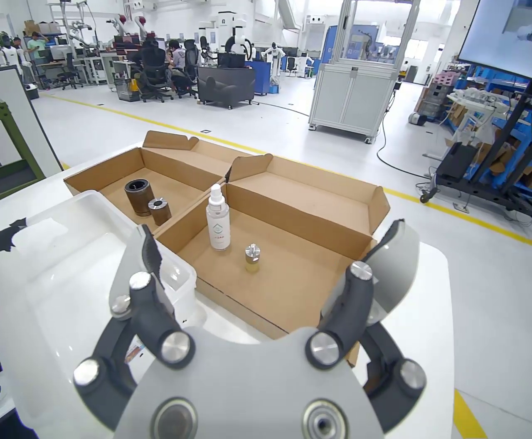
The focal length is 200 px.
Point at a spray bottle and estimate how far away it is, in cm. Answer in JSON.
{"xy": [218, 223], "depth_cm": 34.6}
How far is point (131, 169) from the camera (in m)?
0.584
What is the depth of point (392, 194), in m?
1.612
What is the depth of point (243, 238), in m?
0.418
